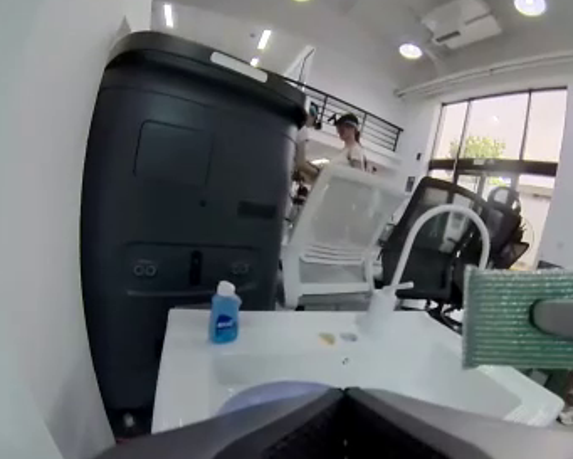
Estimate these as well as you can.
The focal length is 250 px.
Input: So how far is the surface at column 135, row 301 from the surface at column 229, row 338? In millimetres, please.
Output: 263 mm
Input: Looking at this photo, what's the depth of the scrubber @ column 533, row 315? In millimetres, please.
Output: 124 mm
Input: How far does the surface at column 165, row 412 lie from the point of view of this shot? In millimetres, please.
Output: 240 mm
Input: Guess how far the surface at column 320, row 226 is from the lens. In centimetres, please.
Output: 92.4 cm
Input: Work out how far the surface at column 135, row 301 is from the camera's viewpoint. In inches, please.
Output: 21.0 in
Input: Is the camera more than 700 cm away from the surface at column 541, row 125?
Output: nope
